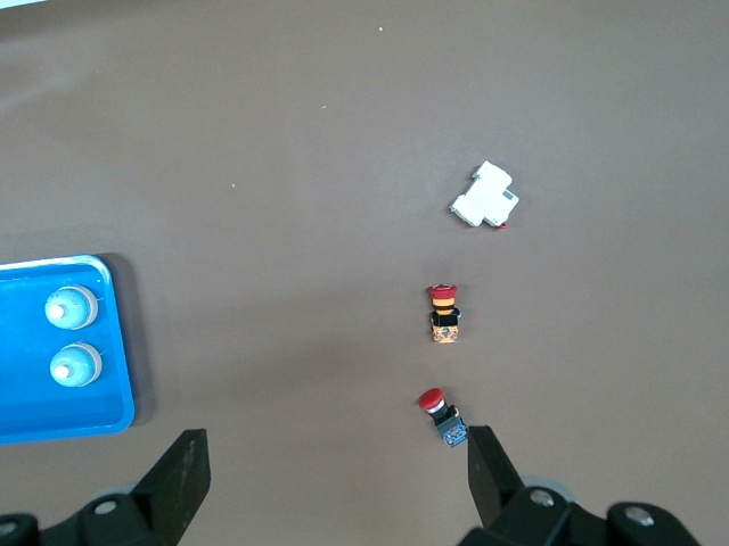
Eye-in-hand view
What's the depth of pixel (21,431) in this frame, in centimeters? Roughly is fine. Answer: About 66 centimeters
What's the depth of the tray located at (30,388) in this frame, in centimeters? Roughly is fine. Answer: About 67 centimeters
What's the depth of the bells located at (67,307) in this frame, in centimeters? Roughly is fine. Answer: About 61 centimeters
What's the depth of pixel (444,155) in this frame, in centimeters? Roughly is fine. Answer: About 60 centimeters
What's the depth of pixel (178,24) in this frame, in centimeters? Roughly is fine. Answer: About 60 centimeters
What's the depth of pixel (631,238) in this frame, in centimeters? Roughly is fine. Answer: About 60 centimeters
